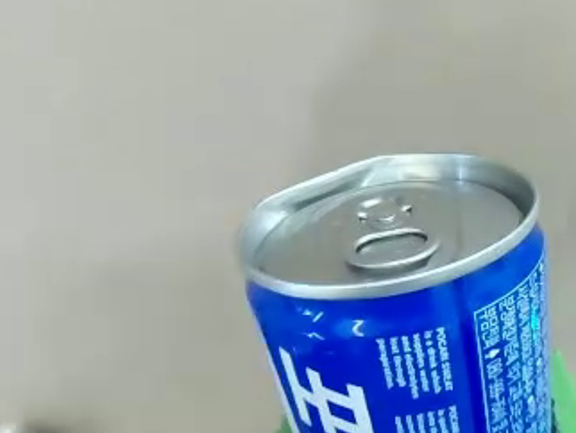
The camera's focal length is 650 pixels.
Euclidean the blue can at 405,399–point 421,256	2.2 centimetres
farther from lens, point 483,319 or point 256,165	Point 256,165
the blue can at 405,399 camera distance	9.4 centimetres
point 0,389 z-depth	24.3 centimetres
Euclidean point 256,165–point 238,371	7.7 centimetres
camera range to point 13,110	20.1 centimetres
